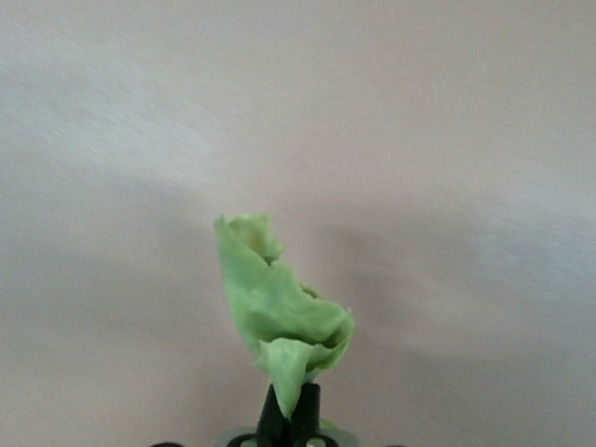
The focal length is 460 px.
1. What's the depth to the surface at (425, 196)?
The surface at (425, 196) sits about 22.5 cm away.
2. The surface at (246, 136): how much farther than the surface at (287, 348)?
Something like 9.3 cm.
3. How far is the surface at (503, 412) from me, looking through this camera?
23.3 cm, roughly.
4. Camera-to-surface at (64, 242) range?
The depth is 23.1 cm.
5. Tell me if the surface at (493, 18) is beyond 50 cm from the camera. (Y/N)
N
